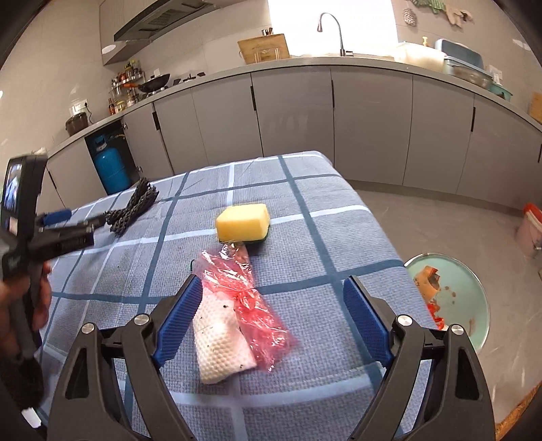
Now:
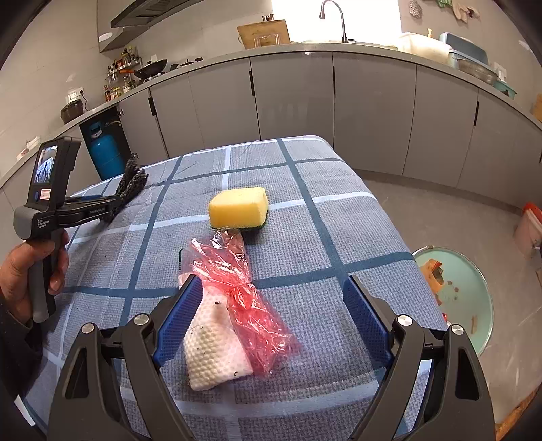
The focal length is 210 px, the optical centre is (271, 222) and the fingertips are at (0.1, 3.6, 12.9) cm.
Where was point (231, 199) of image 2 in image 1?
[236, 215]
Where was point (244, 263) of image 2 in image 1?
[248, 271]
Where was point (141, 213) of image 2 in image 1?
[151, 226]
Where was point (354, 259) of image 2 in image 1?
[347, 267]
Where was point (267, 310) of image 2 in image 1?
[269, 311]
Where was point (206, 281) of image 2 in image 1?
[215, 287]
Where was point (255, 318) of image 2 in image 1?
[258, 317]
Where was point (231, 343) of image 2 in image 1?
[237, 340]
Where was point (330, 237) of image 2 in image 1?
[326, 248]
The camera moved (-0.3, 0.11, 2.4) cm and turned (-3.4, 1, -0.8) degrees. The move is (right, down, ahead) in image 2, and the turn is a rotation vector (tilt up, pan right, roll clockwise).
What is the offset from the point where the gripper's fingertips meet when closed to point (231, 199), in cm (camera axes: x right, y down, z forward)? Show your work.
In image 1: (236, 215)
Lens distortion: small
Without the rotation = (236, 215) rotated by (3.4, -1, 0.8) degrees = (232, 202)
Disparity in y = 202 − 199 = 3 px, too small to triangulate
Depth by eye ≈ 19.0 cm
Right of the camera = (x − centre x) × depth / focal length = (231 − 271) × 19.0 / 210 = -3.6 cm
Down from the camera = (y − centre y) × depth / focal length = (199 − 222) × 19.0 / 210 = -2.1 cm
From the fingertips = (right, down, depth) − fingertips = (-3.6, -2.1, 19.0) − (0.1, 3.6, 12.9) = (-3.7, -5.7, 6.1) cm
Between the fingers? no
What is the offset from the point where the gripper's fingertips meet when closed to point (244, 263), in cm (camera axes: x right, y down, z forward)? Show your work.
In image 1: (248, 271)
Lens distortion: small
Without the rotation = (248, 271) rotated by (3.4, -1, 0.8) degrees = (244, 258)
Disparity in y = 258 − 263 = -5 px, too small to triangulate
Depth by eye ≈ 15.3 cm
Right of the camera = (x − centre x) × depth / focal length = (244 − 271) × 15.3 / 210 = -2.0 cm
Down from the camera = (y − centre y) × depth / focal length = (263 − 222) × 15.3 / 210 = 3.0 cm
From the fingertips = (right, down, depth) − fingertips = (-2.0, 3.0, 15.3) − (0.1, 3.6, 12.9) = (-2.1, -0.6, 2.4) cm
Between the fingers? no
